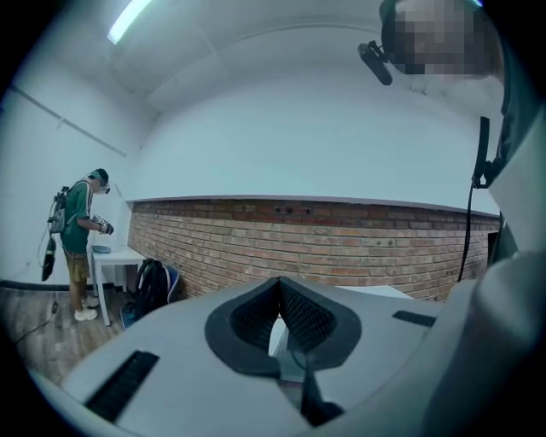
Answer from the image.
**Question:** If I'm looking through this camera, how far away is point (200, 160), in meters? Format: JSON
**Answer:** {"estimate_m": 0.919}

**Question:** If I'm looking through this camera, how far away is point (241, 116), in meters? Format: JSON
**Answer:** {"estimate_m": 0.924}

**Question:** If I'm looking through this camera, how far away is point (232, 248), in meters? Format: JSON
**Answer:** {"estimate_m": 0.859}

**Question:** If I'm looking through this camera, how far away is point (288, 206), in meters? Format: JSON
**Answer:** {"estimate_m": 0.828}

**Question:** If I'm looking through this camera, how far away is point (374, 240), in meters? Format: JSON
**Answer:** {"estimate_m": 0.663}

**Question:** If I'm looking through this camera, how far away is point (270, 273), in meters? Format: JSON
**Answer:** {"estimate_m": 0.766}

